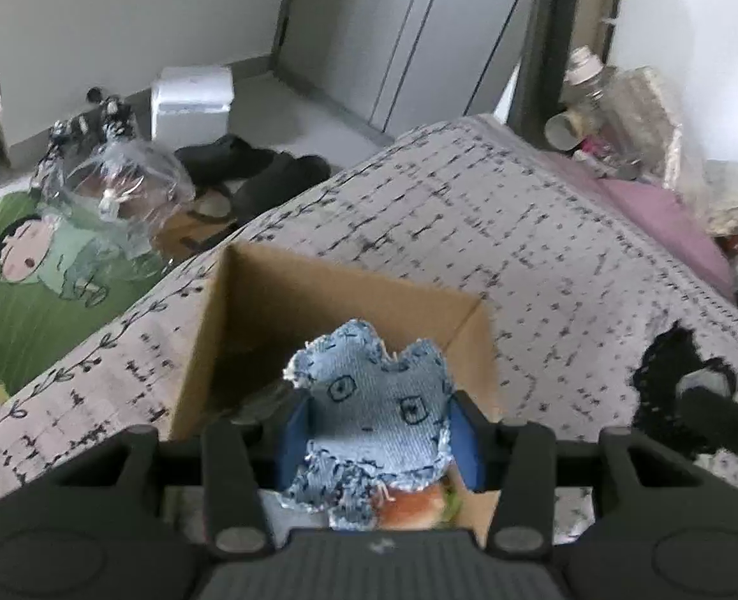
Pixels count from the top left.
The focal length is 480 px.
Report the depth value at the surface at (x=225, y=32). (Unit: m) 1.183 metres.
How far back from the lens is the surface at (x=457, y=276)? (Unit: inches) 16.0 inches.
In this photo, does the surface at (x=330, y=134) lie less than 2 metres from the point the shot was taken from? Yep.
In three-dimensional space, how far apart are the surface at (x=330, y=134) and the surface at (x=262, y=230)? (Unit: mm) 1005 millimetres.
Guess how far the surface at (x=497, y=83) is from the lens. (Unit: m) 1.038 metres.
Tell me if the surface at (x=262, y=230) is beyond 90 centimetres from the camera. Nope.
